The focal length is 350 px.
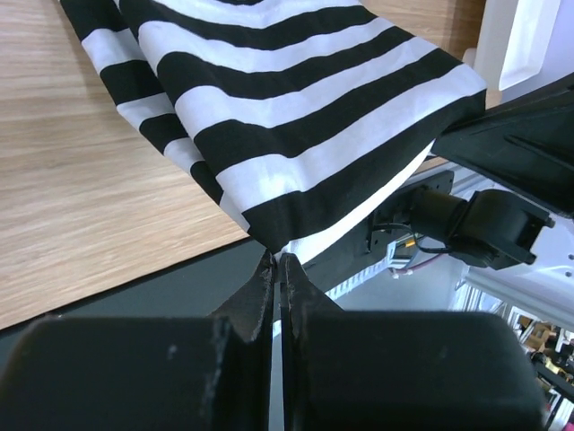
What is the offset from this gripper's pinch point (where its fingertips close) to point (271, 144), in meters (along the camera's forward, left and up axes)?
(0.013, 0.004, 0.052)

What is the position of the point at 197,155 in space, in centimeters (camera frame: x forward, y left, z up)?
(16.1, 4.1, 2.8)

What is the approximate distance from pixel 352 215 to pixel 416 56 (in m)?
0.108

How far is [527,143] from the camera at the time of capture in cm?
17.9

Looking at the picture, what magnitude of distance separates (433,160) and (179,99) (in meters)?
0.430

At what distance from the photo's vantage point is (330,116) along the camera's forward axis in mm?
181

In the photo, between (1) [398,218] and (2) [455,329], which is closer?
(2) [455,329]

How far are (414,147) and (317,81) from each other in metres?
0.065

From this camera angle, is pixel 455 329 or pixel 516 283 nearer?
pixel 455 329

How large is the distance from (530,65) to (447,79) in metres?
0.525

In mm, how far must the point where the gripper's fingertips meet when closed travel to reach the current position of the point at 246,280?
184

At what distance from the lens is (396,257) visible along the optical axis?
1.686 ft

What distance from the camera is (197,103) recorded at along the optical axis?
154 millimetres

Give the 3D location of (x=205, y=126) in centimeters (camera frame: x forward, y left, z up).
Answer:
(15.2, 3.6, 4.0)

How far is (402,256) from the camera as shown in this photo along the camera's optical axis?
1.723 ft

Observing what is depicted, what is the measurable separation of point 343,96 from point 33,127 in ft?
0.546

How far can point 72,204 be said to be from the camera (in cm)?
21.1

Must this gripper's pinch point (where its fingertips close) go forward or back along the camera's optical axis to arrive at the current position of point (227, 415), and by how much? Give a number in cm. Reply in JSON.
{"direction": "back", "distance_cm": 11.3}

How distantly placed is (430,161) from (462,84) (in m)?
0.326

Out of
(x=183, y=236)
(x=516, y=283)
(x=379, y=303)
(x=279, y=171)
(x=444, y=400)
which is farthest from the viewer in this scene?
(x=516, y=283)

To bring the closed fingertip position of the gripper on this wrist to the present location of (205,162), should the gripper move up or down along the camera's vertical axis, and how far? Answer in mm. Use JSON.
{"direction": "up", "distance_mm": 43}

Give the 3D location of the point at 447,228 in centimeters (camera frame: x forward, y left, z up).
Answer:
(42.6, -19.4, -1.3)

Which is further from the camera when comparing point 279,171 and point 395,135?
point 395,135

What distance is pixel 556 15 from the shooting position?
1.807 ft

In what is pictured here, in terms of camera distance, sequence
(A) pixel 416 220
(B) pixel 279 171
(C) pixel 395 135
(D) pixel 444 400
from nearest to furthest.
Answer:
(D) pixel 444 400 → (B) pixel 279 171 → (C) pixel 395 135 → (A) pixel 416 220

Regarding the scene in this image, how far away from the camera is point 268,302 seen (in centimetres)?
9.2

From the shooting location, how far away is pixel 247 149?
15.3 cm
